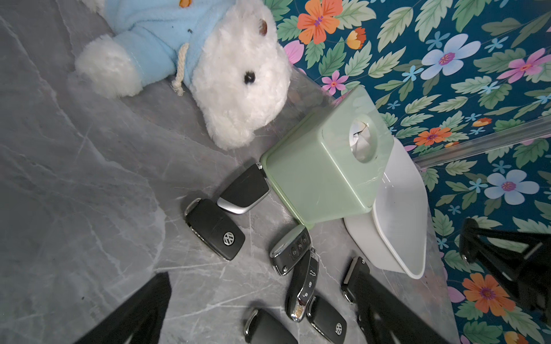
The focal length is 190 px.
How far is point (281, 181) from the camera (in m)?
0.257
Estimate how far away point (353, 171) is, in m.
0.213
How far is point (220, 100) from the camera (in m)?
0.197
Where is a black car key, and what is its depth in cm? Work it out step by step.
Pixel: (209, 222)
Endpoints: (189, 204), (239, 250)
Size in the image = sqrt((239 - 189)^2 + (250 - 204)^2) = 68 px
True size ≈ 6.8 cm
Depth = focal length * true size / size in the image = 190 * 6.8 / 68 = 19.0 cm
